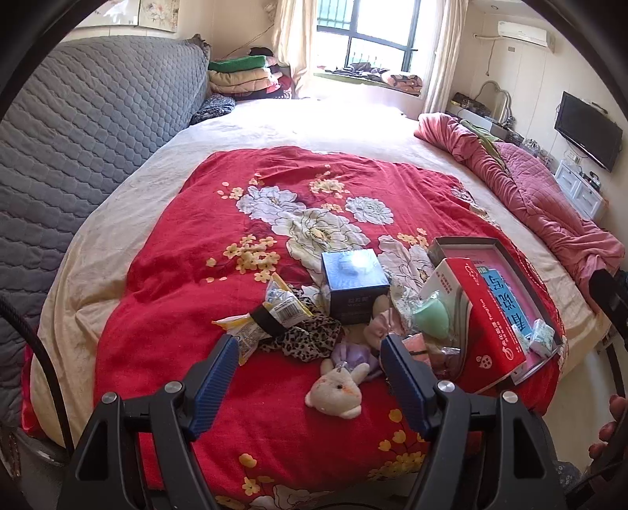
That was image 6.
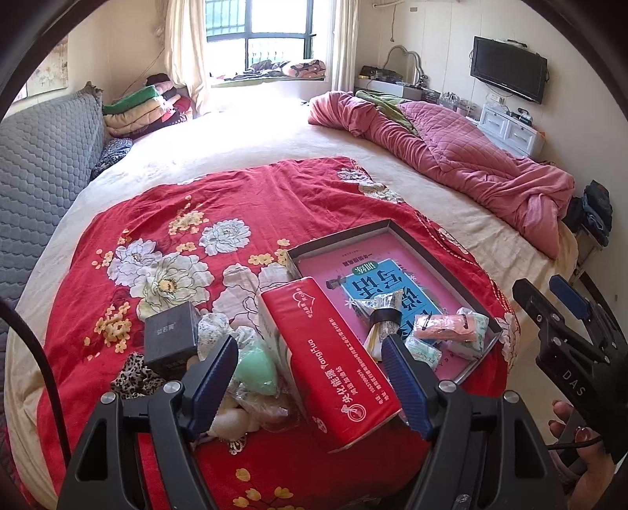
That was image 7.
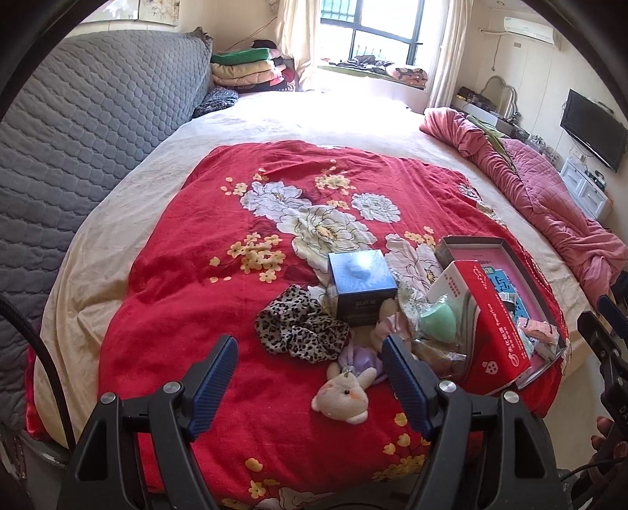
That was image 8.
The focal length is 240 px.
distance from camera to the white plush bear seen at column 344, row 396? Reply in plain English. The image puts the white plush bear seen at column 344, row 396 at a depth of 8.6 inches.
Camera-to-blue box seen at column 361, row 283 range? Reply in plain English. The distance from the camera to the blue box seen at column 361, row 283 is 11.0 inches.
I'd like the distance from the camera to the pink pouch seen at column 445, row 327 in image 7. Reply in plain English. The estimated depth of the pink pouch seen at column 445, row 327 in image 7 from the camera is 11.2 inches.
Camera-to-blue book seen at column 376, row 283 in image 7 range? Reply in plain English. The distance from the camera to the blue book seen at column 376, row 283 in image 7 is 14.9 inches.
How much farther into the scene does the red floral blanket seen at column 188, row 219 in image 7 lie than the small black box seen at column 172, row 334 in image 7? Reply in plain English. How much farther the red floral blanket seen at column 188, row 219 in image 7 is than the small black box seen at column 172, row 334 in image 7 from the camera: 9.6 inches.
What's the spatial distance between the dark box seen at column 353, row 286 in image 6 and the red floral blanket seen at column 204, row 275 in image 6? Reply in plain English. As the crow flies, the dark box seen at column 353, row 286 in image 6 to the red floral blanket seen at column 204, row 275 in image 6 is 8.9 inches.
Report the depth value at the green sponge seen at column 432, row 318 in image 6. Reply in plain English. The green sponge seen at column 432, row 318 in image 6 is at a depth of 10.3 inches.
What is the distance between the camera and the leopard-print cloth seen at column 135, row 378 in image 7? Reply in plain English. The depth at the leopard-print cloth seen at column 135, row 378 in image 7 is 9.2 inches.
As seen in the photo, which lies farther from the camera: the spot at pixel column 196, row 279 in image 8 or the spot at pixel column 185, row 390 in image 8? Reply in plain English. Of the spot at pixel column 196, row 279 in image 8 and the spot at pixel column 185, row 390 in image 8, the more distant from the viewpoint is the spot at pixel column 196, row 279 in image 8.
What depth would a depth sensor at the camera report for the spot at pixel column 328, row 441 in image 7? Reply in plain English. The estimated depth of the spot at pixel column 328, row 441 in image 7 from the camera is 7.1 inches.
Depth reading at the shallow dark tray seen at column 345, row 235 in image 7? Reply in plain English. Judging by eye, the shallow dark tray seen at column 345, row 235 in image 7 is 16.7 inches from the camera.
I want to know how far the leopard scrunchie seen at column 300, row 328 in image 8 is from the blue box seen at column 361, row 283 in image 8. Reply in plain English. distance from the leopard scrunchie seen at column 300, row 328 in image 8 to the blue box seen at column 361, row 283 in image 8 is roughly 3.5 inches
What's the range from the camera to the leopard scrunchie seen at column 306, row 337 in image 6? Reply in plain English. The z-distance from the camera to the leopard scrunchie seen at column 306, row 337 in image 6 is 11.0 inches.
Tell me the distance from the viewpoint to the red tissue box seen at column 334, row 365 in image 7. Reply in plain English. From where the picture was taken, the red tissue box seen at column 334, row 365 in image 7 is about 8.1 inches away.
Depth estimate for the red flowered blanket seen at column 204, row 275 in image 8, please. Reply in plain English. The distance from the camera to the red flowered blanket seen at column 204, row 275 in image 8 is 13.5 inches.
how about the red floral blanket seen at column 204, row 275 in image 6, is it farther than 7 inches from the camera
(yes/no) yes
